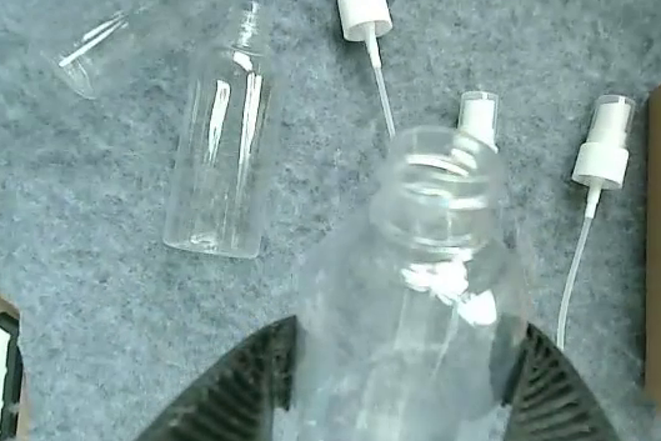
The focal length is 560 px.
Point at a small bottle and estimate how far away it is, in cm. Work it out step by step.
Location: (228, 140)
Opposite edges: (210, 252), (248, 3)
Apparent span = sqrt((248 - 210)^2 + (252 - 3)^2) = 252 px
Real span: about 12.1 cm
Distance = focal length * real span / apparent span = 560 * 12.1 / 252 = 26.9 cm
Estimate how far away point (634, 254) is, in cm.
27.6
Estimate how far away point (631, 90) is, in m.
0.278
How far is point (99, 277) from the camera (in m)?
0.267
